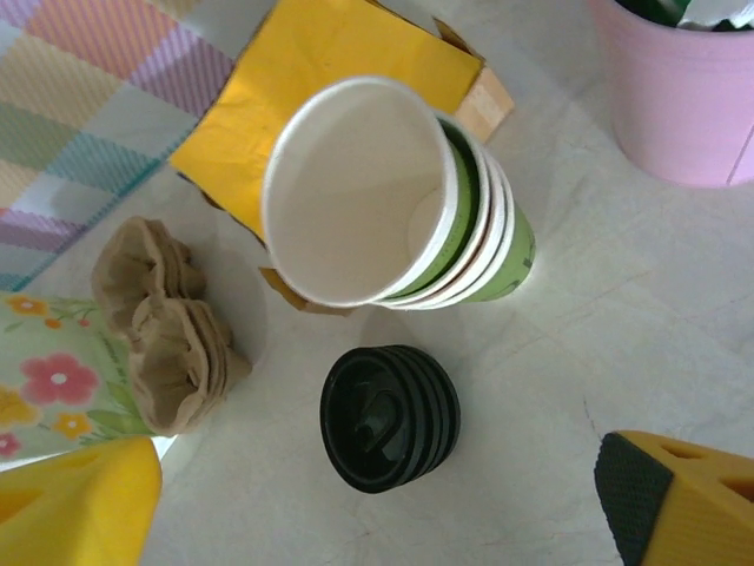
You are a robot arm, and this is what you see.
Image vertical correction to aim the fingers at the pink tub located at <683, 83>: up
the pink tub located at <683, 83> left-right offset relative to the gripper: right by 10.9cm
tool tip to the pink tub located at <683, 83> along axis: 11.0cm
